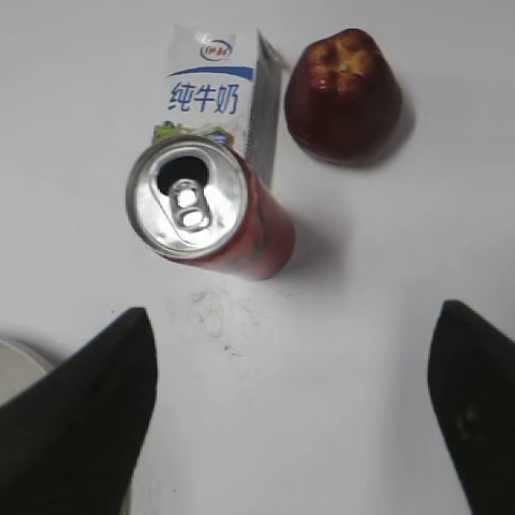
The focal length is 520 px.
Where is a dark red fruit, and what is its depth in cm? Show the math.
Location: (342, 96)
Edge pixels: (312, 44), (369, 157)
Span in pixels = √((369 - 312)² + (157 - 44)²) = 127 px
Real span ≈ 7.5 cm
Depth = focal length · real span / span in pixels = 520 · 7.5 / 127 = 30.7 cm
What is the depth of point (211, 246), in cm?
21.5
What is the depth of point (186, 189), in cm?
22.0
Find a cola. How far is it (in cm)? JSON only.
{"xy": [217, 215], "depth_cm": 21.7}
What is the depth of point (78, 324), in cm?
36.2
